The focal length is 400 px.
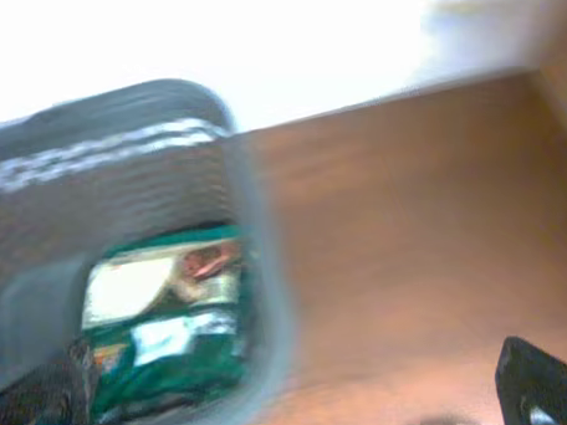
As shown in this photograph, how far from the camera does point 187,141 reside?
43.8cm

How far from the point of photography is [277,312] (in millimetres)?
277

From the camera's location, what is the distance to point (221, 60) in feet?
1.774

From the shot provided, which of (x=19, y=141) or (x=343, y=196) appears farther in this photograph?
(x=343, y=196)

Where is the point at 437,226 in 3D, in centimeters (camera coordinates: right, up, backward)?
(22.7, -2.1, -58.8)

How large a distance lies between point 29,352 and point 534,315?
2.204ft

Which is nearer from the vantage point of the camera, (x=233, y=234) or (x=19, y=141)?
(x=19, y=141)

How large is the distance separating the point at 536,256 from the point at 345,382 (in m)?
0.321

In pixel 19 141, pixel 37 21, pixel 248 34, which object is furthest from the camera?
pixel 248 34

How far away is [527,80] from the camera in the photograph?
68.3cm

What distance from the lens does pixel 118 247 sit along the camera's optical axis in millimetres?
586

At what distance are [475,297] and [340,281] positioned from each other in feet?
0.607

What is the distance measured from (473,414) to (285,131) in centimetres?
49.1

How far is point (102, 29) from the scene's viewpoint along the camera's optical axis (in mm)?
464

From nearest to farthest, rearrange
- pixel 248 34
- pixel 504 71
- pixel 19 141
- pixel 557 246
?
pixel 19 141
pixel 248 34
pixel 557 246
pixel 504 71

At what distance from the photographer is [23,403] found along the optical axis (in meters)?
0.073

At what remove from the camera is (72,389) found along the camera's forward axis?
0.088 m

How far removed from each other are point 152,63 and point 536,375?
0.542 meters

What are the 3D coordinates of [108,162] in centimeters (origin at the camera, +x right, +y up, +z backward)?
(-19.2, 5.6, -45.1)

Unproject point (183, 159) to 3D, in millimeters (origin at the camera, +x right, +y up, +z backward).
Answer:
(-114, 60, -464)

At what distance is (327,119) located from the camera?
68.7 cm

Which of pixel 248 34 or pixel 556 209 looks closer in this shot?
pixel 248 34
